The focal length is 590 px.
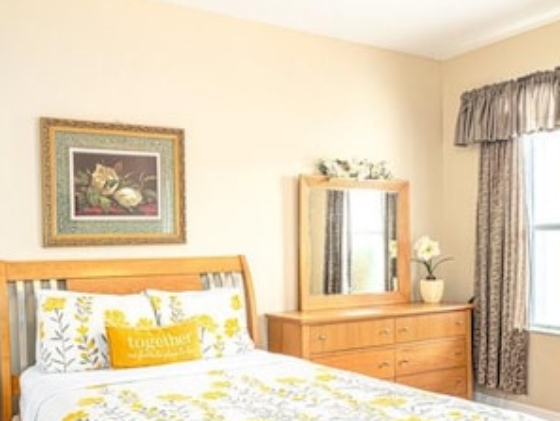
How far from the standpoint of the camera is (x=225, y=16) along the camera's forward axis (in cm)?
419

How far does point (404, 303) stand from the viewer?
4.89m

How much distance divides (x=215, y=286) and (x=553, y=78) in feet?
8.93

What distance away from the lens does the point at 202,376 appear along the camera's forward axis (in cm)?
286

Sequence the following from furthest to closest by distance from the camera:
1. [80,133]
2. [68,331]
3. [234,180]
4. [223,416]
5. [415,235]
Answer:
[415,235] > [234,180] > [80,133] > [68,331] > [223,416]

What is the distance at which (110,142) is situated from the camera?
362 centimetres

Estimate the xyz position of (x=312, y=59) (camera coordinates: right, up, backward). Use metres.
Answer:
(0.22, 1.13, -4.63)

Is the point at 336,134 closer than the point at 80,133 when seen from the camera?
No

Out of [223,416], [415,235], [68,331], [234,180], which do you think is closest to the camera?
[223,416]

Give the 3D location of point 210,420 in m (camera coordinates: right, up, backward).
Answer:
(-0.26, -0.77, -2.13)

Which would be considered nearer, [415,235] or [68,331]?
[68,331]

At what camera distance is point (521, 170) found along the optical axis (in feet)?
15.0

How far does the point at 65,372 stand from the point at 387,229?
9.42 feet

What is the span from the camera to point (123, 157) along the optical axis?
3.67 metres

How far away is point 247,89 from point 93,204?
4.65ft

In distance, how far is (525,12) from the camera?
4.44m

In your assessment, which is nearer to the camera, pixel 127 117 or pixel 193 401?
pixel 193 401

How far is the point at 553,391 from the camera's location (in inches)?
172

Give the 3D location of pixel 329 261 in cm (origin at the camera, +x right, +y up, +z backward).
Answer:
(36, -39, -452)

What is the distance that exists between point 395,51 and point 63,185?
9.84 ft

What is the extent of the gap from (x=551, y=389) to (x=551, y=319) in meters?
0.50

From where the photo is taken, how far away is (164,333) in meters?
3.07

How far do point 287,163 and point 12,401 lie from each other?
97.1 inches
